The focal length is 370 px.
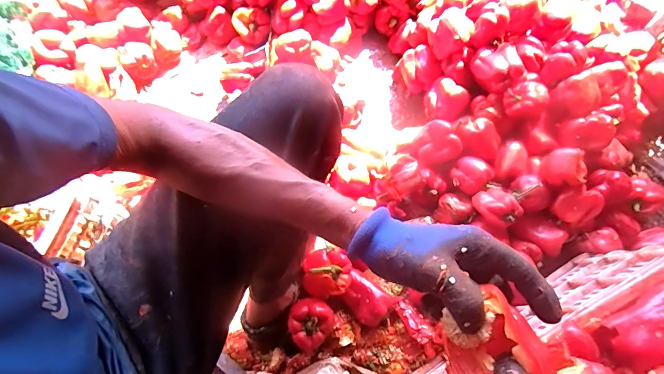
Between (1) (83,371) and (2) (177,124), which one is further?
(2) (177,124)

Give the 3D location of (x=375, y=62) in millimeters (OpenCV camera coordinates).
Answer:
(120, -346, 1017)

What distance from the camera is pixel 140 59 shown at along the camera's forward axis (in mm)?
990

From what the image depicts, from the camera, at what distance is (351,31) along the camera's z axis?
1.000 metres

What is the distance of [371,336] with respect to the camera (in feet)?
2.367

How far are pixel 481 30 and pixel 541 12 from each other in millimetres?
148

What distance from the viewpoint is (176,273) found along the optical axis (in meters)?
0.395

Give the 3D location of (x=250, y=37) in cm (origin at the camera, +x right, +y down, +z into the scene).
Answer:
(-22.8, -41.7, 101.9)

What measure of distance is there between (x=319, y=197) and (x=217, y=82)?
2.730 ft

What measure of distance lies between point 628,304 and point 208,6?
3.772ft

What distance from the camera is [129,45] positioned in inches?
40.81

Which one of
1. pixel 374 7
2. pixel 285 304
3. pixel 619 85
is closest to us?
pixel 285 304

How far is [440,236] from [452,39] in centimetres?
65.2

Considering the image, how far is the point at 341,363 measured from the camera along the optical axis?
67.9 centimetres

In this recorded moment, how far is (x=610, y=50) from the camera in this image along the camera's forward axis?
0.843m

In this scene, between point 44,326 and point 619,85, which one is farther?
point 619,85

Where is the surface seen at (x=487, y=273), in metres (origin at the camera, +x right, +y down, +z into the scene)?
(0.131, 0.073, 0.308)

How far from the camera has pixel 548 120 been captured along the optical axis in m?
0.858

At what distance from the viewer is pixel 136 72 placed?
1.015 metres

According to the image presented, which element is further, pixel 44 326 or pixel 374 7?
pixel 374 7

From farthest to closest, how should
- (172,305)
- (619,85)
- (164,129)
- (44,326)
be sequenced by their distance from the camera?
(619,85), (172,305), (164,129), (44,326)

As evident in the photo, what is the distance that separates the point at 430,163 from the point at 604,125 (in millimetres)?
343

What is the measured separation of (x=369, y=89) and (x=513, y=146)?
45.3cm
